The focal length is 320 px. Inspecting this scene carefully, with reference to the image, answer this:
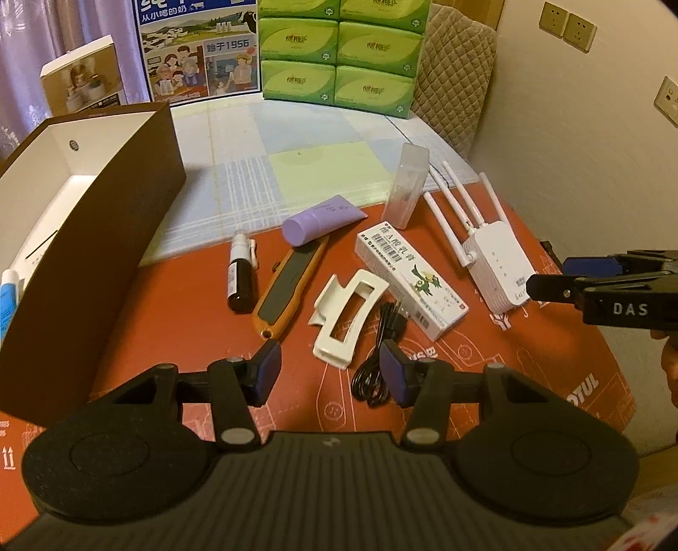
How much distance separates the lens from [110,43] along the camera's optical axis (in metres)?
0.30

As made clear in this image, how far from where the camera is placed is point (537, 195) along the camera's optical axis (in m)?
0.77

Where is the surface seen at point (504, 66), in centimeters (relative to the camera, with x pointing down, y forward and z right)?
(-59.7, 69.0, 51.6)

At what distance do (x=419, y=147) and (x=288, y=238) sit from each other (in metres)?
0.17

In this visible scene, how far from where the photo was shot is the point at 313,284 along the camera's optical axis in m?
0.30

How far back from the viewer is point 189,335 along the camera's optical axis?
259 millimetres

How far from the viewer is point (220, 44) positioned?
42.7 centimetres

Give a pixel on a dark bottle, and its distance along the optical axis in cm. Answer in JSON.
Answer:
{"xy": [242, 276], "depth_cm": 27.7}

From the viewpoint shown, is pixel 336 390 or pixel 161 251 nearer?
pixel 336 390

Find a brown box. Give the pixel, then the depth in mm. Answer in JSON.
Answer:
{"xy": [106, 237], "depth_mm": 231}

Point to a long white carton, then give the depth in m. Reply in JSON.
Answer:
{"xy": [411, 280], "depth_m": 0.280}

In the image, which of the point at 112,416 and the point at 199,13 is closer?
the point at 112,416

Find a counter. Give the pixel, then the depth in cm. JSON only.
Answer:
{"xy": [178, 326], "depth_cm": 26.3}

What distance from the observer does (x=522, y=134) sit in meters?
0.74

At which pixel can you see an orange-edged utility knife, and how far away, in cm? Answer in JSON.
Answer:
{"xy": [288, 293], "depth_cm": 27.3}

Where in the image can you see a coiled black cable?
(368, 381)

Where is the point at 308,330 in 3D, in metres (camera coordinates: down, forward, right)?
(0.055, 0.274, -0.020)

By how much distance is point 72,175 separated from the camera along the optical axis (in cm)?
36.8

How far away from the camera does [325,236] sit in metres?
0.32

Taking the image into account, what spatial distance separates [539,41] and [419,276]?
0.83 meters

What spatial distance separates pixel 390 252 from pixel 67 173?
0.50 metres

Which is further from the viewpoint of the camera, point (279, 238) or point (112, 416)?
point (279, 238)

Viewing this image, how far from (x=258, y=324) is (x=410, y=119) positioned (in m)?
0.45
